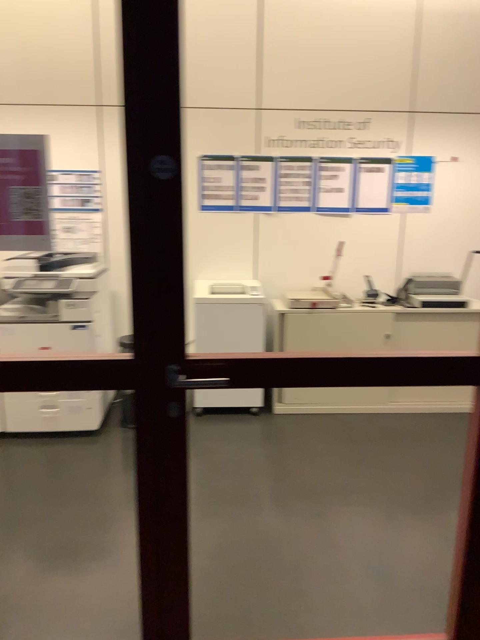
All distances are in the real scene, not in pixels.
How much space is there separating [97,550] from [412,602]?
4.35 ft

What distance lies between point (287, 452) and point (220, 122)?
2363mm

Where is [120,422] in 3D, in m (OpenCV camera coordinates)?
(-0.80, 0.73, 3.55)

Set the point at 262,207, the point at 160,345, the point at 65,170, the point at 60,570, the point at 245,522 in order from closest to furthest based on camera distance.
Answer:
the point at 160,345 → the point at 60,570 → the point at 245,522 → the point at 65,170 → the point at 262,207

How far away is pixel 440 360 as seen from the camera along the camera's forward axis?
1.54m

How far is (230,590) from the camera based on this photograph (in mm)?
2119

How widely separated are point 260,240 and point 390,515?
221 centimetres

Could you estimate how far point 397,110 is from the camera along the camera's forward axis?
3930mm

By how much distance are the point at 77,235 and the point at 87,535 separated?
6.94 ft

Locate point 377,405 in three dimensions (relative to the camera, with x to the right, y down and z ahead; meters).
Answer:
(1.02, 0.68, 3.89)

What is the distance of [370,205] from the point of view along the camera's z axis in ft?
13.3

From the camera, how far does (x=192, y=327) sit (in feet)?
12.1

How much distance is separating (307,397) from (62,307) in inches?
71.1

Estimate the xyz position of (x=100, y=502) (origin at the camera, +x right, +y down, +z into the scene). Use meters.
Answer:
(-0.71, 0.96, 2.70)

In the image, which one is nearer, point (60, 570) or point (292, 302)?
point (60, 570)

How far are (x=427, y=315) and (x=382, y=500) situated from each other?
155cm

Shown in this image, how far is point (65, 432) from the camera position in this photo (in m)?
3.46

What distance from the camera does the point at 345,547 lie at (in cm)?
237

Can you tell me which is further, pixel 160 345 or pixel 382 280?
pixel 382 280

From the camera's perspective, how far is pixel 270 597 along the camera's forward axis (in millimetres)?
2086

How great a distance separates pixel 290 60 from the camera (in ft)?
12.5

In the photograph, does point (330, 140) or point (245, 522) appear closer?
point (245, 522)

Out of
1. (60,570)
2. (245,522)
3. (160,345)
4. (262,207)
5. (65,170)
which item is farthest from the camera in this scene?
(262,207)
